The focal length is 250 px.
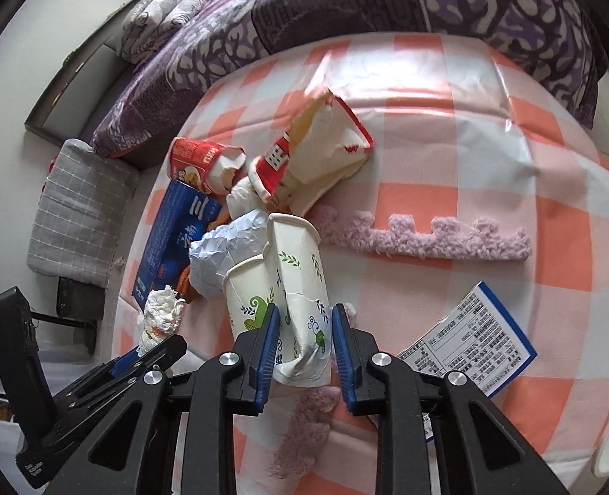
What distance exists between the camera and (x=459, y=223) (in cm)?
12.8

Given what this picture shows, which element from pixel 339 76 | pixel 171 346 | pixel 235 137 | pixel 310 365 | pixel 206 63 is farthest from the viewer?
pixel 206 63

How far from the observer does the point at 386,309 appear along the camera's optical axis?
14.7 cm

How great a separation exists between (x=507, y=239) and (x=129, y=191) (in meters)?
1.456

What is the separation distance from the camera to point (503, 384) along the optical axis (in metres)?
0.084

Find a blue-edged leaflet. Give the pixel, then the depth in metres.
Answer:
[474, 339], 0.102 metres

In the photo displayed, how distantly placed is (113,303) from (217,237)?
1172 mm

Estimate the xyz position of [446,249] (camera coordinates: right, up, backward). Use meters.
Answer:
(0.081, -0.001, -0.128)

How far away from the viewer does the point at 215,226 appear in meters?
0.234

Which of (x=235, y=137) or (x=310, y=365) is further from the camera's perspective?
(x=235, y=137)

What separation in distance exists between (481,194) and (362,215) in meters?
0.083

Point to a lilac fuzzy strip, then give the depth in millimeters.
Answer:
(425,241), 135 millimeters

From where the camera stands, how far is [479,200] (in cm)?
13.0

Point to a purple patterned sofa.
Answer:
(348, 25)

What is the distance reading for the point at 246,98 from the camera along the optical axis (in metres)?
0.281

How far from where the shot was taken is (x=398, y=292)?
0.146 metres

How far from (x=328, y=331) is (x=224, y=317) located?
0.426ft

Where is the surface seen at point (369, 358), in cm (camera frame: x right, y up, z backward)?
(2.1, -3.6, -7.5)

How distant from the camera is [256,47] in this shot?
32.4 cm

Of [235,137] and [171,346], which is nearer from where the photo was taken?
[171,346]

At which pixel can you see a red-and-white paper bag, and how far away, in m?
(327, 155), 0.155 m
